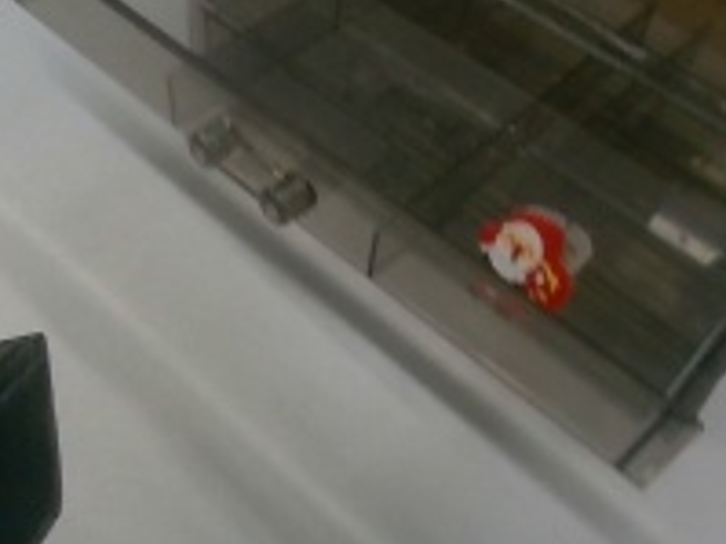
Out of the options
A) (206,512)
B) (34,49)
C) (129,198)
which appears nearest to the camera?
(206,512)

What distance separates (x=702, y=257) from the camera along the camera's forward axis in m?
0.213

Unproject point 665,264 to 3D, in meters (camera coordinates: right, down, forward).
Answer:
(0.085, -0.002, 0.222)

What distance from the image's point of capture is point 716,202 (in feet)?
0.664

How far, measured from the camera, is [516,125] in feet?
0.763

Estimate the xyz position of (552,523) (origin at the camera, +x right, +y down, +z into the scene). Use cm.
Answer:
(5.7, 7.5, 23.2)

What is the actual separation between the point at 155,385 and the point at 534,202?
130 millimetres

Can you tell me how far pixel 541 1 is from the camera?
0.215 m

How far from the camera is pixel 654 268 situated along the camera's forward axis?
22.6cm

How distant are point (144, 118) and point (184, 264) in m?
0.076

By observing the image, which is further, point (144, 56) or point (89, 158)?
point (89, 158)

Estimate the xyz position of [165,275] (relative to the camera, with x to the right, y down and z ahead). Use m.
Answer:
(-0.067, 0.002, 0.272)

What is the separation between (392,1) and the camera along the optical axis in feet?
0.798

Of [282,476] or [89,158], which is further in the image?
[89,158]

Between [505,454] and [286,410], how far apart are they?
70 millimetres

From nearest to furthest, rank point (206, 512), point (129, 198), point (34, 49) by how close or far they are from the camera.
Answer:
point (206, 512) → point (129, 198) → point (34, 49)

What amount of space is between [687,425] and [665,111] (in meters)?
0.085

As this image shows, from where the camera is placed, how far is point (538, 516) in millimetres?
233

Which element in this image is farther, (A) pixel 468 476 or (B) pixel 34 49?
(B) pixel 34 49

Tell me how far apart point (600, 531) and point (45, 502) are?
195 millimetres

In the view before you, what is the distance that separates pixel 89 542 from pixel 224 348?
73mm

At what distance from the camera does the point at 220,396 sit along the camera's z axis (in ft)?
0.805

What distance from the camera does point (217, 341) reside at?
0.258 metres
